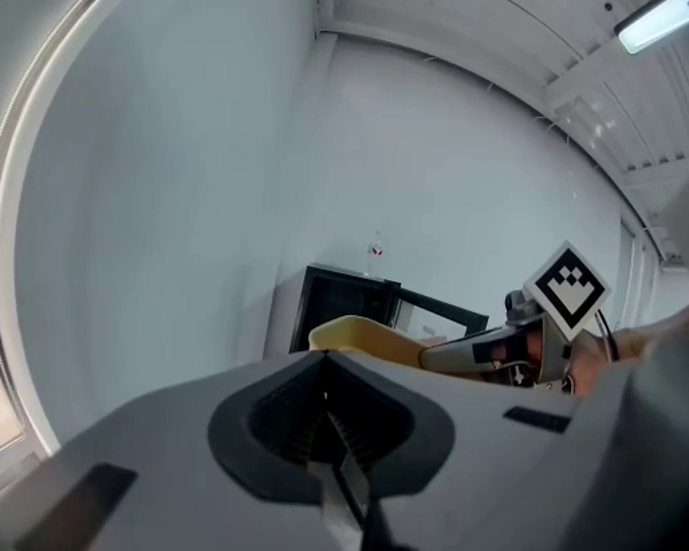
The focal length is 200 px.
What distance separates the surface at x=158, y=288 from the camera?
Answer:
14.8 in
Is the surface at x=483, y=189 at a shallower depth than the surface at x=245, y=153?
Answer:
no
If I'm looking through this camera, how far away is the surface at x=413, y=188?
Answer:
45.2 in
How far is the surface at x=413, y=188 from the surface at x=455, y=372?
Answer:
46.8 in
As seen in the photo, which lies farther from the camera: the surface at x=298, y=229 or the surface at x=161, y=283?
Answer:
the surface at x=298, y=229
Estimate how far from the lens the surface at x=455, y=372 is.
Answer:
7.3 in
